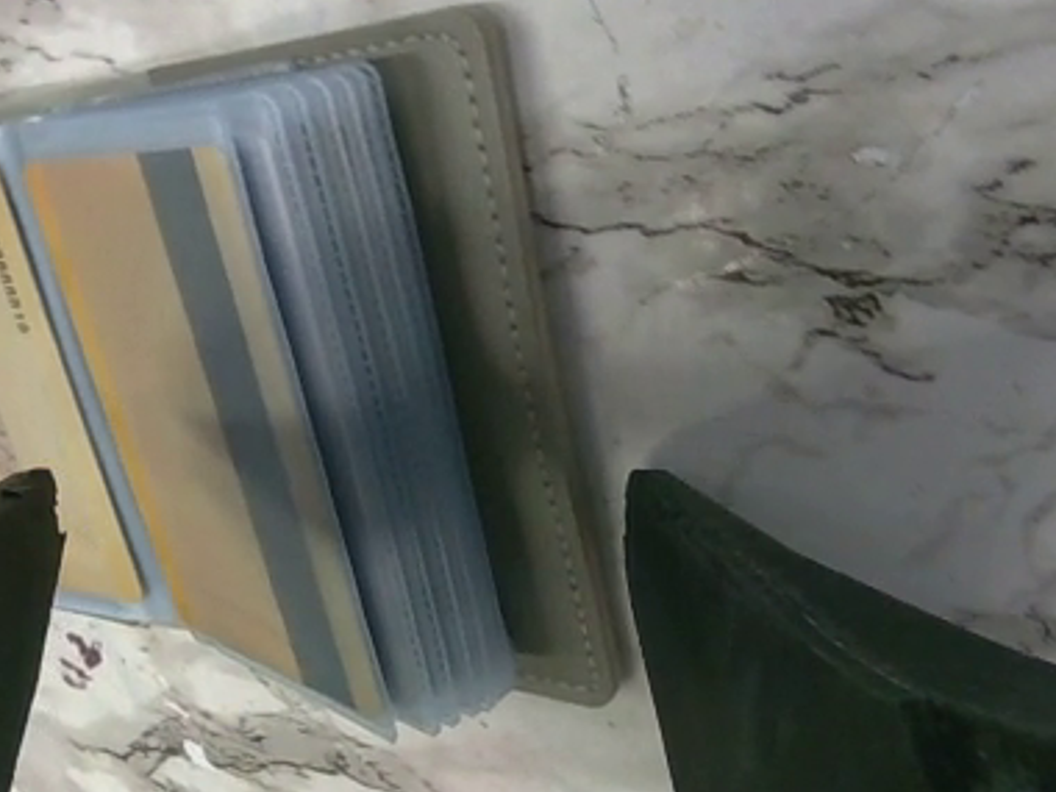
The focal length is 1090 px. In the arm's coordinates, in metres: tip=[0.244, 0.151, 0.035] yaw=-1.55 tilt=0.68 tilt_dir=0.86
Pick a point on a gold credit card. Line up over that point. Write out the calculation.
Gold credit card: at (145, 229)
Going straight down, the gripper lands at: (338, 497)
Offset right in the picture ≈ -0.028 m
Offset up in the picture ≈ 0.035 m
Picture right, in the arm's axes = (cos(yaw), sin(yaw)) = (cos(-1.55), sin(-1.55)) = (0.021, -1.000)
Picture up, in the arm's axes = (-sin(yaw), cos(yaw)) = (1.000, 0.021)
Move = offset right · picture right + offset up · picture up = -0.028 · (0.021, -1.000) + 0.035 · (1.000, 0.021) = (0.034, 0.029) m
Goal = tip + move = (0.244, 0.151) + (0.034, 0.029) = (0.278, 0.180) m
Length of the move = √(0.034² + 0.029²) = 0.045 m
Lined up to begin with (within 0.02 m)? 0.045 ≥ 0.02, so no
